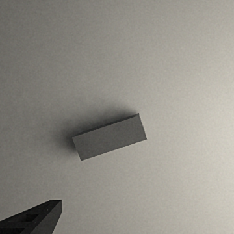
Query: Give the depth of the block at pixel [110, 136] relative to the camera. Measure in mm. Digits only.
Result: 204
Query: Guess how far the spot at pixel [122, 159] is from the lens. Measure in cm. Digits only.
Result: 22.6
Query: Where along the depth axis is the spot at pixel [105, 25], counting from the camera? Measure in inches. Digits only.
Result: 8.2
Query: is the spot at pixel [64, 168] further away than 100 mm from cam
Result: Yes.
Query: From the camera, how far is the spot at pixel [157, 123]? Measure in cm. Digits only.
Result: 21.7
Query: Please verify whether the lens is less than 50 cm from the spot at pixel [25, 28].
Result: Yes.
